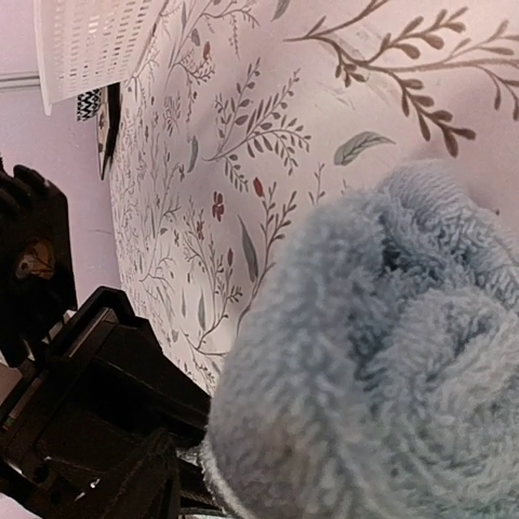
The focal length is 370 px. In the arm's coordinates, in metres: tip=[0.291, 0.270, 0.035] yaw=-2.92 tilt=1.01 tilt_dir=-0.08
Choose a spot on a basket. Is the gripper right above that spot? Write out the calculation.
Basket: at (91, 42)
Going straight down, the gripper lands at: (377, 407)
Error right in the picture ≈ -0.258 m
Error up in the picture ≈ 0.210 m
Picture right, in the arm's axes = (cos(yaw), sin(yaw)) = (cos(-2.92), sin(-2.92)) = (-0.976, -0.220)
Picture up, in the arm's axes = (-sin(yaw), cos(yaw)) = (0.220, -0.976)
Move = error right × picture right + error up × picture up = -0.258 × (-0.976, -0.220) + 0.210 × (0.220, -0.976) = (0.298, -0.148) m
New position = tip + move = (0.291, 0.270) + (0.298, -0.148) = (0.589, 0.122) m
Distance to move = √(0.298² + (-0.148)²) = 0.333 m
Lined up (within 0.02 m)? 0.333 ≥ 0.02, so no
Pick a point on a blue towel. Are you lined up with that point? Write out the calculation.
Blue towel: at (415, 375)
Going straight down, the gripper lands at: (377, 407)
Error right in the picture ≈ 0.031 m
Error up in the picture ≈ 0.033 m
Picture right, in the arm's axes = (cos(yaw), sin(yaw)) = (cos(-2.92), sin(-2.92)) = (-0.976, -0.220)
Picture up, in the arm's axes = (-sin(yaw), cos(yaw)) = (0.220, -0.976)
Move = error right × picture right + error up × picture up = 0.031 × (-0.976, -0.220) + 0.033 × (0.220, -0.976) = (-0.023, -0.039) m
New position = tip + move = (0.291, 0.270) + (-0.023, -0.039) = (0.268, 0.231) m
Distance to move = √((-0.023)² + (-0.039)²) = 0.045 m
Lined up (within 0.02 m)? 0.045 ≥ 0.02, so no
